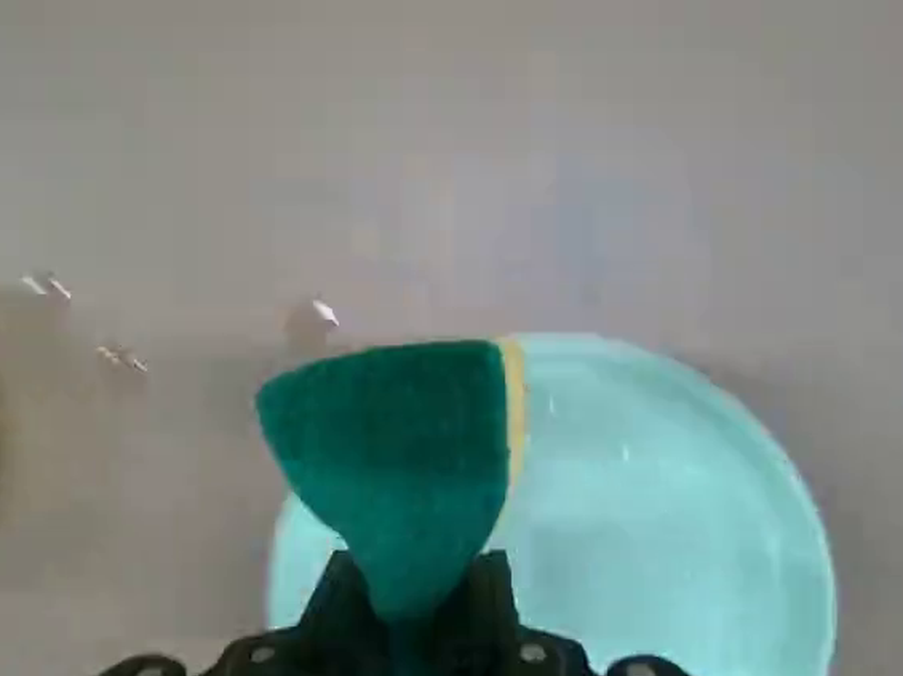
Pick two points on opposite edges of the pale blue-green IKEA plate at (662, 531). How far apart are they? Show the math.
Physical size ≈ 10.8 cm
Edges: (525, 470), (834, 595)
Apparent size = √((834 − 525)² + (595 − 470)²) = 333 px
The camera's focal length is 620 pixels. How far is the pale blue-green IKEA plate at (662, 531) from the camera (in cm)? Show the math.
Distance = focal length × physical size / apparent size = 620 × 10.8 / 333 = 20.1 cm
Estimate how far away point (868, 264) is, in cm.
20.2
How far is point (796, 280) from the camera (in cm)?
20.4
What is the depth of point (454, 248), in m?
0.212
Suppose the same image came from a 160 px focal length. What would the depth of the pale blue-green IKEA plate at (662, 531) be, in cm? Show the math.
Distance = focal length × physical size / apparent size = 160 × 10.8 / 333 = 5.2 cm
